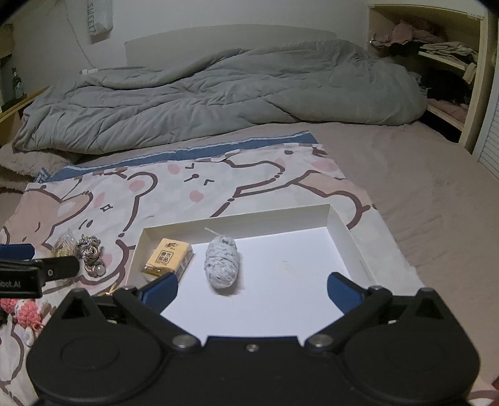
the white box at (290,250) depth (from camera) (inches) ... 14.4
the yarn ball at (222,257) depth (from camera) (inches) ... 12.2
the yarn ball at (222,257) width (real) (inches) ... 1.8
